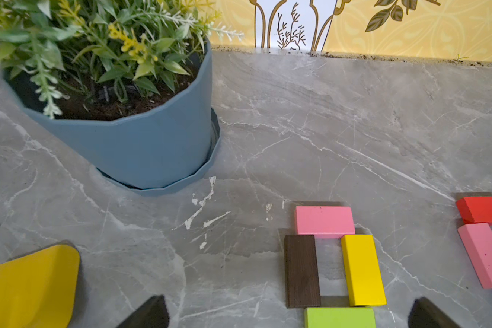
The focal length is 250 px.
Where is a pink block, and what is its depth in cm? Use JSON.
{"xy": [325, 219], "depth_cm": 25.8}
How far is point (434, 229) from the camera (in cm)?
28.4
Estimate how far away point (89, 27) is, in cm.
13.6
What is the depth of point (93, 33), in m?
0.138
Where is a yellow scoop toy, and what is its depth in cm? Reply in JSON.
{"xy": [21, 317], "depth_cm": 17.9}
